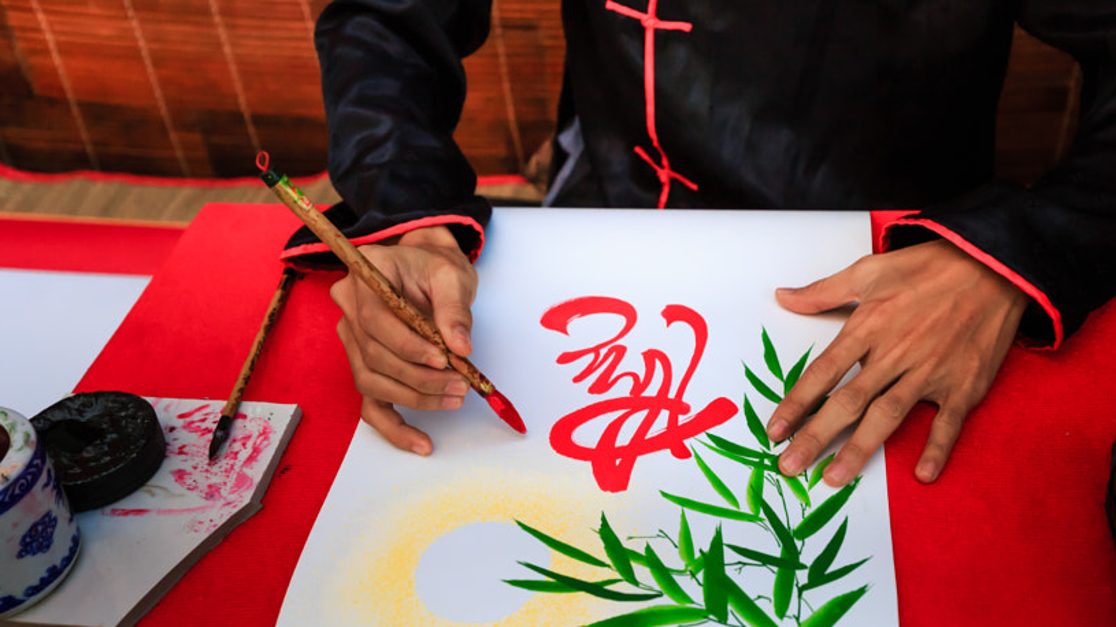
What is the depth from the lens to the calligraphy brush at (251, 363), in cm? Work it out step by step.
Opposite edges: (292, 267), (209, 459)
Physical size across the view ≈ 16.3 cm
Size in the image = √((292 - 209)² + (459 - 267)²) = 209 px
Focal length ≈ 980 px
Distance from the camera = focal length × physical size / size in the image = 980 × 16.3 / 209 = 76.4 cm
